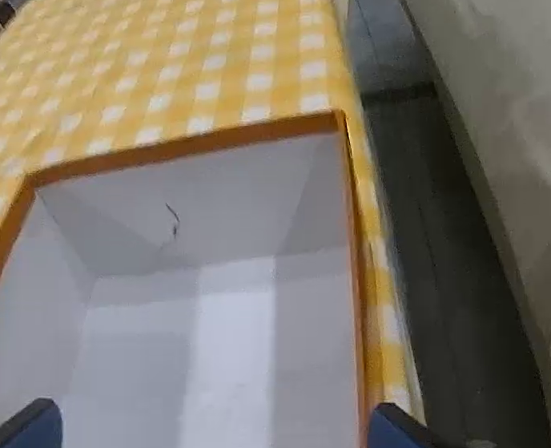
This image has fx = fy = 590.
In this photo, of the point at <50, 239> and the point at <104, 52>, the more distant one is the point at <104, 52>.
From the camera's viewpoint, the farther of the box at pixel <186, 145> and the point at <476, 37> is the point at <476, 37>.
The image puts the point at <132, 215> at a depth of 0.39 meters.
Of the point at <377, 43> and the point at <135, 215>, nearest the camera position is the point at <135, 215>.
